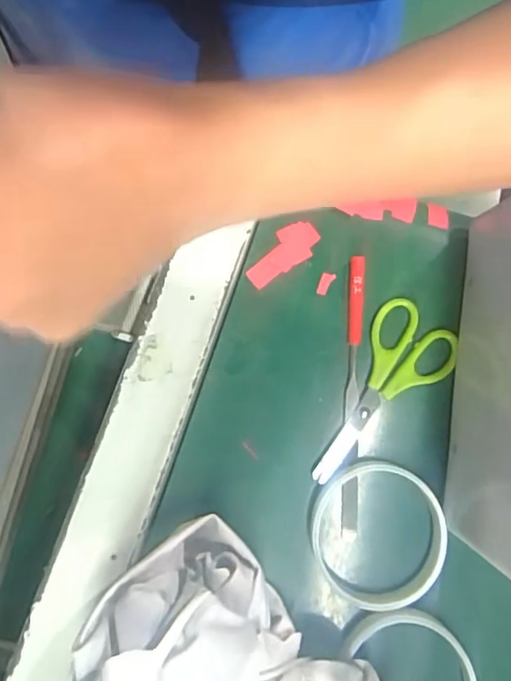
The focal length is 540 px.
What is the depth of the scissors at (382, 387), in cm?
36.2
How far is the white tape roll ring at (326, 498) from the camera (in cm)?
34.1
